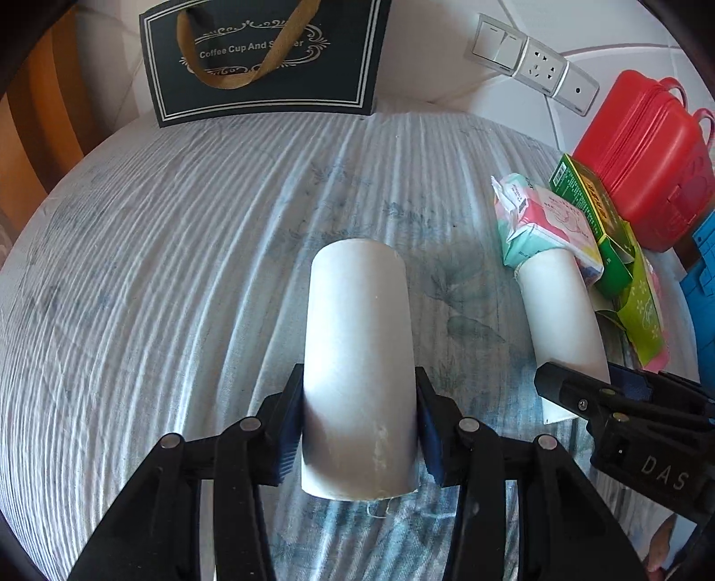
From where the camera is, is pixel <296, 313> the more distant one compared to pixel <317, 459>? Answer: yes
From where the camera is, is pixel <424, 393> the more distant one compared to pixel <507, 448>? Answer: yes
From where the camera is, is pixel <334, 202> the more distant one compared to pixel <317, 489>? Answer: yes
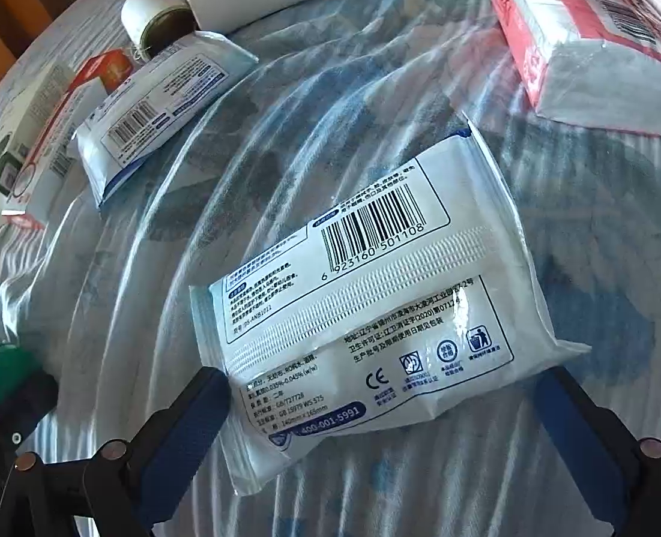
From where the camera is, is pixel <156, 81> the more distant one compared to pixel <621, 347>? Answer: yes
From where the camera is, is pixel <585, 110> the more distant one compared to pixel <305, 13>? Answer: no
